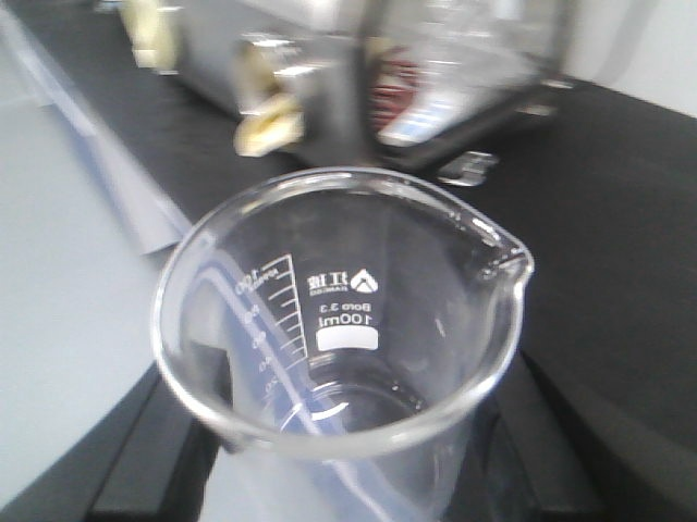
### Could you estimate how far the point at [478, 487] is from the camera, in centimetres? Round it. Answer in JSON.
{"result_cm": 34}

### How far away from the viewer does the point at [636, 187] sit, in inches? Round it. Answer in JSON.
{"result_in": 28}

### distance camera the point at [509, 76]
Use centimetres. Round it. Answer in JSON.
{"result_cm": 77}

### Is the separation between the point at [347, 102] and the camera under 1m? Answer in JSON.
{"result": true}

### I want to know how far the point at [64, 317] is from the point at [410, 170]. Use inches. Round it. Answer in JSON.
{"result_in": 50}

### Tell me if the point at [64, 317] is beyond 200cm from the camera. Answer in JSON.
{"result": false}

